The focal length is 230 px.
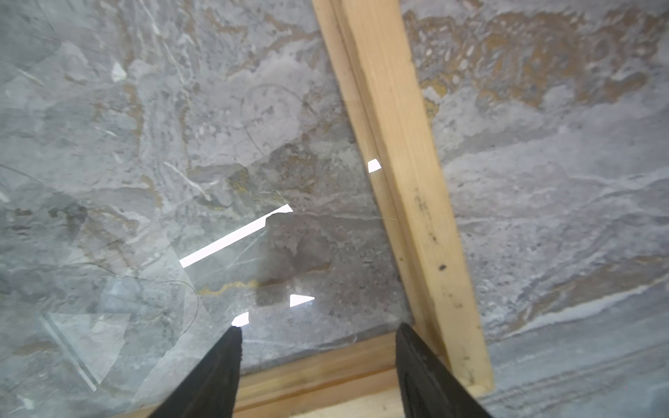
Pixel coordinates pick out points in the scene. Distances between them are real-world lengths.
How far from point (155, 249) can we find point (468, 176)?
0.133 metres

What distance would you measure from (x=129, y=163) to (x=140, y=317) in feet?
0.231

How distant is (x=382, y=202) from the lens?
9.3cm

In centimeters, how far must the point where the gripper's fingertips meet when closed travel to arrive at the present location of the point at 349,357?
2.7

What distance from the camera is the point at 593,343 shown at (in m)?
0.103

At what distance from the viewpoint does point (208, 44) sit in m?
0.083

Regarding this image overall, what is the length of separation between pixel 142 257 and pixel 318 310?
83 millimetres

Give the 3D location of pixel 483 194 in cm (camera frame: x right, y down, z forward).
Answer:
(6.4, -0.4, 9.0)

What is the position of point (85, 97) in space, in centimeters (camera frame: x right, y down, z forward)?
(-9.0, -3.9, 9.0)

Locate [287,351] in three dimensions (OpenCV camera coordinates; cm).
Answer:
(-1.5, 6.7, 11.3)

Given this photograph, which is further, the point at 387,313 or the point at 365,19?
the point at 387,313

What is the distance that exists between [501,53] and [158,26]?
0.119 metres

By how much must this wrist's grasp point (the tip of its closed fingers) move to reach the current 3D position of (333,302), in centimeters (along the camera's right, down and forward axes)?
(0.8, -0.9, 1.1)

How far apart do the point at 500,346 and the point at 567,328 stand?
2.8cm

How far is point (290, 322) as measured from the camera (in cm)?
10.9

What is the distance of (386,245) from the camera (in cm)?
9.7

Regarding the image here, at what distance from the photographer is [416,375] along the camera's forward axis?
75mm

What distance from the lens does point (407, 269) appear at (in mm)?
99

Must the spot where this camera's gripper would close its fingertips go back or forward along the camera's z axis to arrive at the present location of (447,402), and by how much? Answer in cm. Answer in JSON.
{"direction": "back", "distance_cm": 3.6}

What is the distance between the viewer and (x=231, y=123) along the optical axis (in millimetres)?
89

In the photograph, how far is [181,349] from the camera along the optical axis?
117 millimetres

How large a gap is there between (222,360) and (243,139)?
0.072 m

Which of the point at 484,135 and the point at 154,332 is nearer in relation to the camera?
the point at 484,135

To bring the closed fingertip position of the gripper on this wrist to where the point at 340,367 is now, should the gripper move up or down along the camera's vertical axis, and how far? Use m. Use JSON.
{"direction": "down", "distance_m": 0.021}
